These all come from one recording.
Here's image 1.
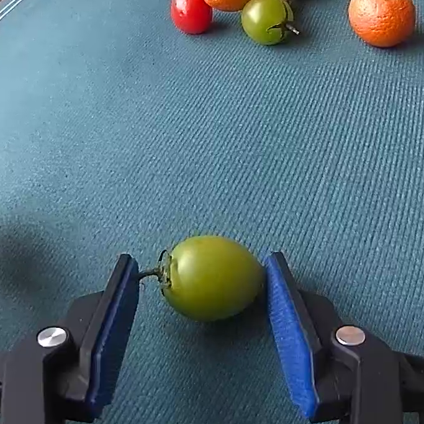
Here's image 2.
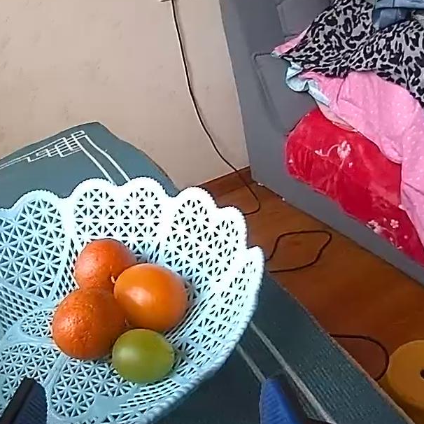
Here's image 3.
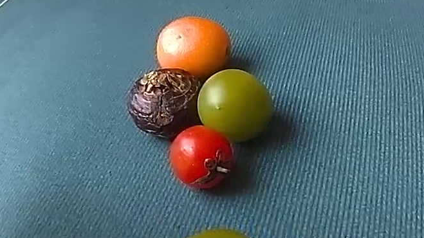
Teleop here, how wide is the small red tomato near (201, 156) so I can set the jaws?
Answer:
Around 2.7 cm across.
